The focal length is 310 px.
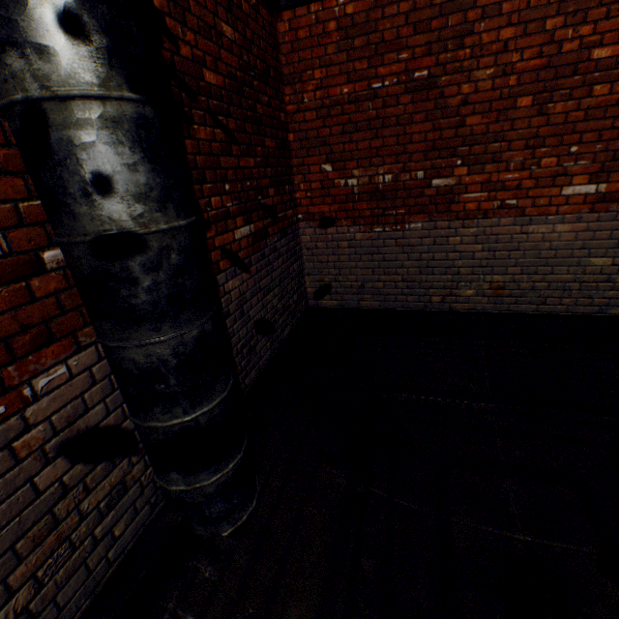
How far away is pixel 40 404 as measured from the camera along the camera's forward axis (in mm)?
1345

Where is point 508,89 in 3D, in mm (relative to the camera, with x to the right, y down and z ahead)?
(2017, -2233, 3141)

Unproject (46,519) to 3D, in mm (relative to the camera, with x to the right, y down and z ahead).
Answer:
(-1174, 941, 1384)

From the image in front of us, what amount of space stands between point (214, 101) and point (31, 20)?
5.18ft

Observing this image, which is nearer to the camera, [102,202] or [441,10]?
[102,202]

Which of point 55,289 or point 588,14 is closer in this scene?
point 55,289

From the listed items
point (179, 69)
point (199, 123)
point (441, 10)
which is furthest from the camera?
point (441, 10)

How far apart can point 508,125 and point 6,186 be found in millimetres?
4126

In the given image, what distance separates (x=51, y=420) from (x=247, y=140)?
2.65 meters

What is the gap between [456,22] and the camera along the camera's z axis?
3055 millimetres

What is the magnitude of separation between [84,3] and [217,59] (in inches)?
65.8

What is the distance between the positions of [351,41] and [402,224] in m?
2.06

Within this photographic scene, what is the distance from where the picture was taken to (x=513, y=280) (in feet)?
12.6

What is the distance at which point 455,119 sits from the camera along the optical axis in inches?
132

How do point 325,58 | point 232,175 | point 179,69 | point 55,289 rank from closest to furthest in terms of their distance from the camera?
point 55,289, point 179,69, point 232,175, point 325,58

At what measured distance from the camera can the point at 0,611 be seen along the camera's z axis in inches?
48.6

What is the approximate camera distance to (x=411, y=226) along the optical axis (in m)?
3.94

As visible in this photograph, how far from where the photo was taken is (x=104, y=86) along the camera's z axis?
3.76ft

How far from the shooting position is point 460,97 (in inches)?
129

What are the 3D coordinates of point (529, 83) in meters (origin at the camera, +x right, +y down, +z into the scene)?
(2.19, -2.24, 3.08)

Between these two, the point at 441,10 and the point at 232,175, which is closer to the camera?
the point at 232,175

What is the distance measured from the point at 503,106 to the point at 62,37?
3.76 metres

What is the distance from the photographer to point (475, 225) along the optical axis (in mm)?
3721
